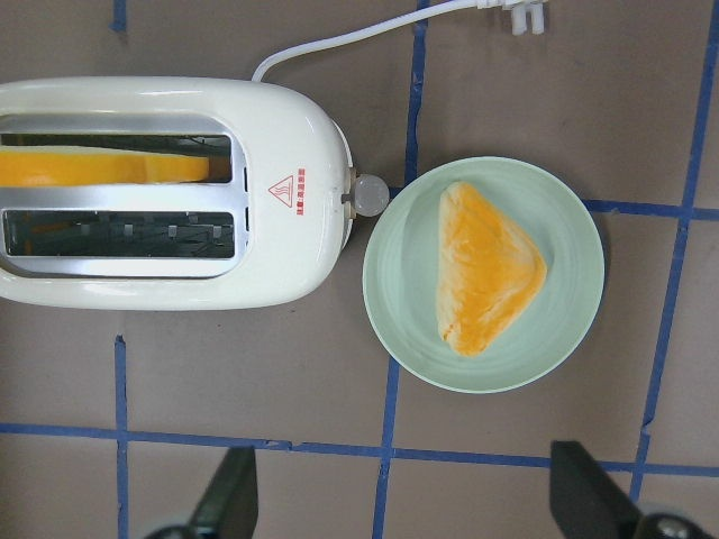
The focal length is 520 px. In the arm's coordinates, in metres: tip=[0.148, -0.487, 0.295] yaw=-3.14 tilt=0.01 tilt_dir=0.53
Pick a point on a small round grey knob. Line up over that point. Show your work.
Small round grey knob: at (370, 197)
Going straight down, the gripper lands at: (378, 300)
Offset right in the picture ≈ -0.007 m
Offset up in the picture ≈ 0.083 m
Picture right, in the arm's axes = (cos(yaw), sin(yaw)) = (cos(-3.14), sin(-3.14)) = (-1.000, -0.002)
Picture up, in the arm's axes = (-sin(yaw), cos(yaw)) = (0.002, -1.000)
Move = offset right × picture right + offset up × picture up = -0.007 × (-1.000, -0.002) + 0.083 × (0.002, -1.000) = (0.007, -0.083) m
New position = tip + move = (0.148, -0.487) + (0.007, -0.083) = (0.155, -0.570) m
Distance to move = √(0.007² + (-0.083)²) = 0.083 m
Already lined up (within 0.02 m)? 0.083 ≥ 0.02, so no
